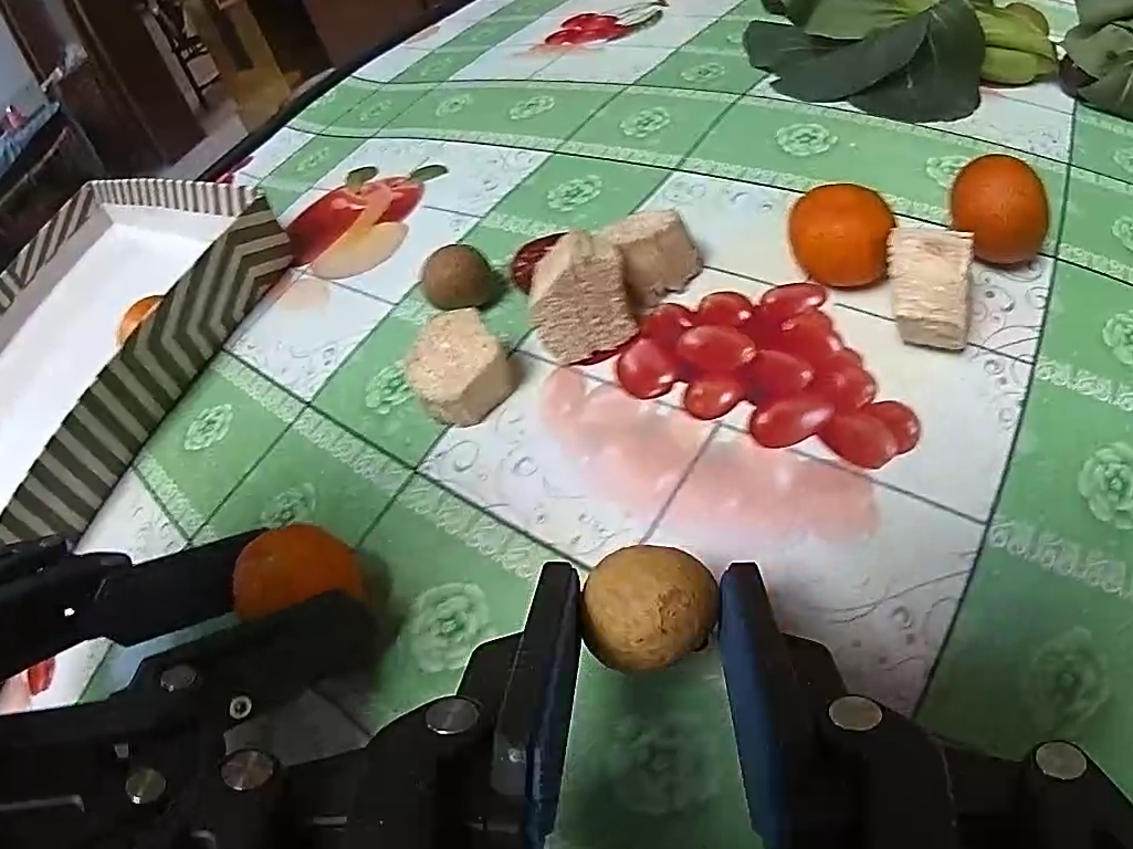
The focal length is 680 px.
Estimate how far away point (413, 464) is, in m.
0.180
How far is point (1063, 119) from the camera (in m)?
0.221
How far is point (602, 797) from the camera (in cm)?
11.8
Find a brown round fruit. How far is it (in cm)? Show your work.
Pixel: (646, 597)
Edges: (649, 545), (649, 670)
Size in the image = 670 - 545 = 125 px
Physical size ≈ 2.2 cm
Distance from the camera = focal length · physical size / size in the image = 680 · 2.2 / 125 = 12.0 cm
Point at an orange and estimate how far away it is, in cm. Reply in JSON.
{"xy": [842, 223], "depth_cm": 17.0}
